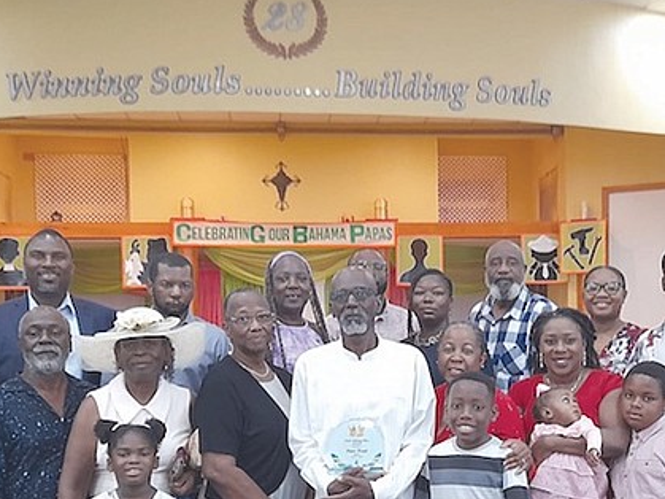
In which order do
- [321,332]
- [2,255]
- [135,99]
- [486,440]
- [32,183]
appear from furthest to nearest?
[32,183] → [2,255] → [135,99] → [321,332] → [486,440]

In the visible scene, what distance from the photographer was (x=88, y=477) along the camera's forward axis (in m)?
2.66

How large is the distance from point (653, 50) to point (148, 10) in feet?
10.5

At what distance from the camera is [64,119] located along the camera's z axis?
28.0 feet

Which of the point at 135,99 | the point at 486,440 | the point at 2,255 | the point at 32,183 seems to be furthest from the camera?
the point at 32,183

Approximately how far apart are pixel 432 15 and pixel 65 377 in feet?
12.8

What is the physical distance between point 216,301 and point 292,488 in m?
5.83

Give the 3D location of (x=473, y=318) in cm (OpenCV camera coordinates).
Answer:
(55, 27, 375)

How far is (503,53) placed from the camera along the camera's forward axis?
6027 millimetres

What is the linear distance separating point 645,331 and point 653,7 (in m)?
3.60

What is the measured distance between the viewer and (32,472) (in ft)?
8.84

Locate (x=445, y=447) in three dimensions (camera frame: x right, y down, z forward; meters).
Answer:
(0.31, 0.55, 2.69)

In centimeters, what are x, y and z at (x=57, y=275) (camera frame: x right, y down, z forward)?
(-90, 9, 323)

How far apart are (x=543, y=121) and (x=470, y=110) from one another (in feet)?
1.53

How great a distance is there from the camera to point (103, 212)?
948cm

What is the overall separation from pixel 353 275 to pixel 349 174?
21.3ft

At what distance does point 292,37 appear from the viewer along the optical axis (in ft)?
19.4

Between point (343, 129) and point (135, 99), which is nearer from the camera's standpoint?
point (135, 99)

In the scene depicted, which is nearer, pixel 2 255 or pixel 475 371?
pixel 475 371

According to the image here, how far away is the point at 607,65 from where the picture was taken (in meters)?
6.16

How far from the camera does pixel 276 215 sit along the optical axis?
30.0ft

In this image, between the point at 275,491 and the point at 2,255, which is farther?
the point at 2,255

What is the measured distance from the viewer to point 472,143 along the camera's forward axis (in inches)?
387
